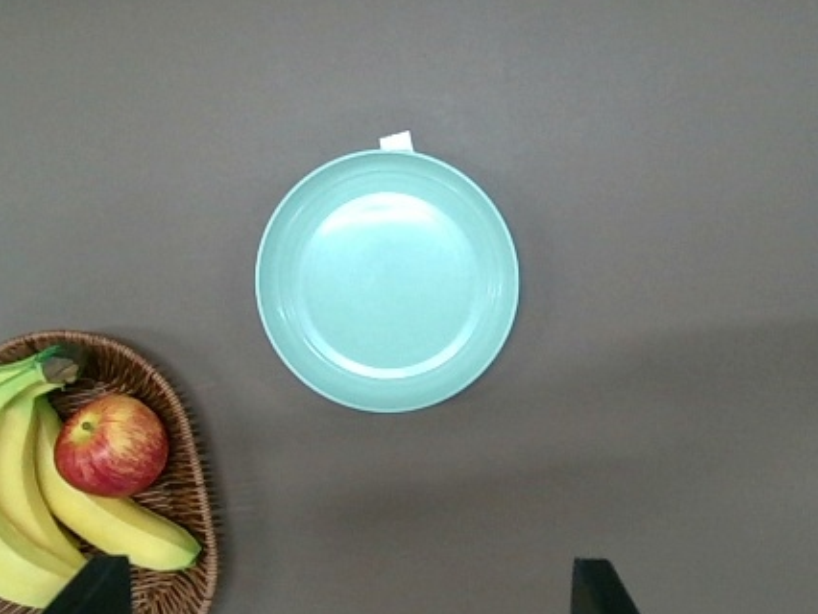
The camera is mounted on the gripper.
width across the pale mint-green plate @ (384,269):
196 mm
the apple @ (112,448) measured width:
77 mm
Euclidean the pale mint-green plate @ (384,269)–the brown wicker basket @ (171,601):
316 mm
